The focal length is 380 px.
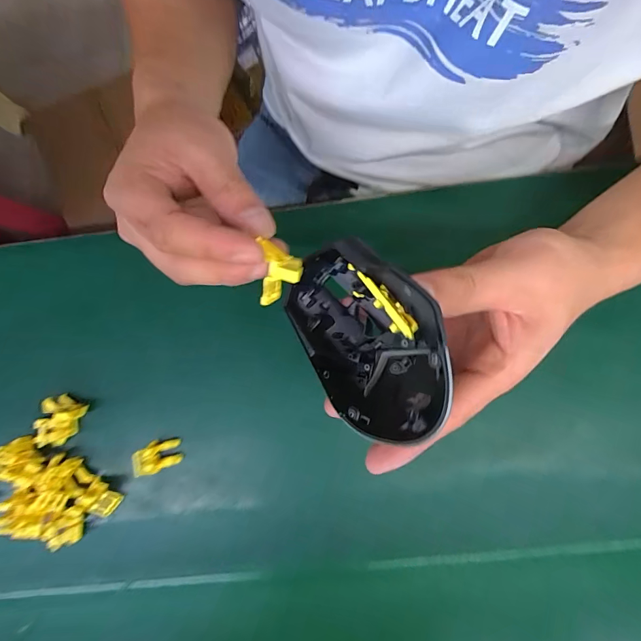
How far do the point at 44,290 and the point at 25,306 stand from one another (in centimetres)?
2.4

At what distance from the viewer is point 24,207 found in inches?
46.86

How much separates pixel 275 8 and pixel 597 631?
871mm

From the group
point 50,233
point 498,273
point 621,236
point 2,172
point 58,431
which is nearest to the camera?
point 498,273

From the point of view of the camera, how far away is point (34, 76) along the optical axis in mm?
1146

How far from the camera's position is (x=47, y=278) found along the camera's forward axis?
339 mm

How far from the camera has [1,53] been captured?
43.09 inches

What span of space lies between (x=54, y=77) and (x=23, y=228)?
1.572 feet

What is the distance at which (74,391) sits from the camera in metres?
0.331

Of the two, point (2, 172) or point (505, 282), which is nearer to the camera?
point (505, 282)

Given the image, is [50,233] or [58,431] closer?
[58,431]

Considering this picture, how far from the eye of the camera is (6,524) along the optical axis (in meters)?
0.293

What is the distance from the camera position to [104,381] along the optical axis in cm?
33.7

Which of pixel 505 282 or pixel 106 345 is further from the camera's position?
pixel 106 345

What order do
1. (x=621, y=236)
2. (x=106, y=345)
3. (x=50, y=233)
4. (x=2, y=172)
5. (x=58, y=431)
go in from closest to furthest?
(x=621, y=236)
(x=58, y=431)
(x=106, y=345)
(x=2, y=172)
(x=50, y=233)

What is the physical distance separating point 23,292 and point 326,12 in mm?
336

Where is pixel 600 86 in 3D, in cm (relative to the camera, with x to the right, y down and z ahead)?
(17.1, -14.3, 23.2)

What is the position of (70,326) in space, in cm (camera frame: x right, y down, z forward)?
(-22.6, 0.5, 34.2)

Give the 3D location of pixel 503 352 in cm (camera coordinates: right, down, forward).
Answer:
(9.7, 1.7, 19.9)

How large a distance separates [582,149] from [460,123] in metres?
0.188

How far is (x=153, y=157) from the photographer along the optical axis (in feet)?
0.680

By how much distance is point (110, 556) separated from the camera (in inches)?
12.19

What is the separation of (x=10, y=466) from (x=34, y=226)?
121.4 centimetres
